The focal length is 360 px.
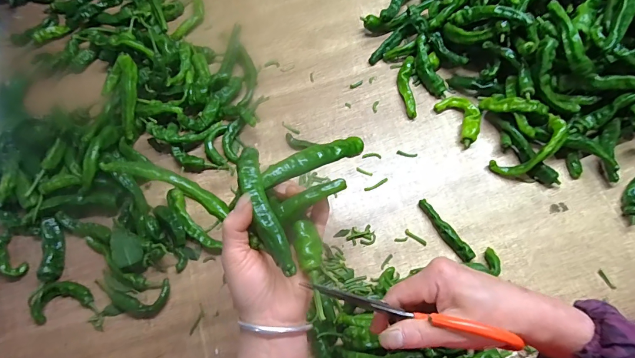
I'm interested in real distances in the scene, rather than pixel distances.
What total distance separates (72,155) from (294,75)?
1.291 ft

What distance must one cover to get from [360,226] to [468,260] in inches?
6.30

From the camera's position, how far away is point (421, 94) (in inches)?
24.64

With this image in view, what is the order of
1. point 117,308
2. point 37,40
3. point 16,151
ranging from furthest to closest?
1. point 37,40
2. point 16,151
3. point 117,308

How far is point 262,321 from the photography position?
0.290 m

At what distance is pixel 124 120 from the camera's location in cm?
58.8

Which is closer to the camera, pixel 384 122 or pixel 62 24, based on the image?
pixel 384 122

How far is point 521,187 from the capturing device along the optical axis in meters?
0.559

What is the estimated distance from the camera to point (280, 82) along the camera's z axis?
2.134ft

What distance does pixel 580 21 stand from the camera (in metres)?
0.516

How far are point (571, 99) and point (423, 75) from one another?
223 mm

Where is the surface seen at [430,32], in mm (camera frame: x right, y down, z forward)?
(193, -251, 623)

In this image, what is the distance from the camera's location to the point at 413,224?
1.779 feet

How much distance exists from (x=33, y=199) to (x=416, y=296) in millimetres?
580

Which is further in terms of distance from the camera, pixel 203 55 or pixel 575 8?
pixel 203 55

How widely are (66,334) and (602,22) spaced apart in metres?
0.886

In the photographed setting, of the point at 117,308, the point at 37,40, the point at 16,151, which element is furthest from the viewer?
the point at 37,40

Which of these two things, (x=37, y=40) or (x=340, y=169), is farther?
(x=37, y=40)

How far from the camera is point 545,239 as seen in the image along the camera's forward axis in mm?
526

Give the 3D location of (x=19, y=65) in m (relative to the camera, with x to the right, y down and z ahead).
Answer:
(-0.563, -0.215, 0.673)

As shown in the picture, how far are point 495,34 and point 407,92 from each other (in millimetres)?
152

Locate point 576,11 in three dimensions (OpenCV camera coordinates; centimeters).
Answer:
(37.6, -24.3, 53.1)

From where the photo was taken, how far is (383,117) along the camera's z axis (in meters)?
0.615
